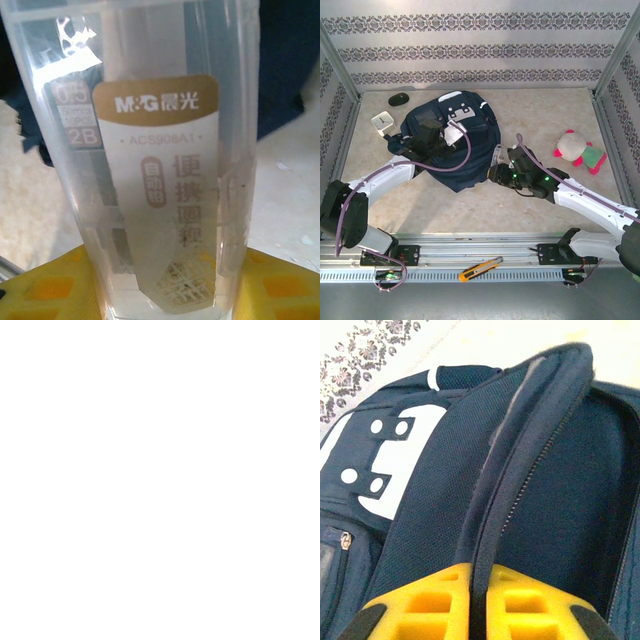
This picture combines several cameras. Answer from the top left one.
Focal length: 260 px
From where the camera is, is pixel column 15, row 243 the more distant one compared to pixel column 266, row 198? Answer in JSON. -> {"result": true}
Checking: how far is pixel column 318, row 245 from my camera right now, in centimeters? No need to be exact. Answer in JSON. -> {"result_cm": 18}
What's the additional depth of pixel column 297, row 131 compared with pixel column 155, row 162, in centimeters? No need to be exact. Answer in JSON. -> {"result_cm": 13}
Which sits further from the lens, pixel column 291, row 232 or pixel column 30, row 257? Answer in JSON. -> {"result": "pixel column 30, row 257"}
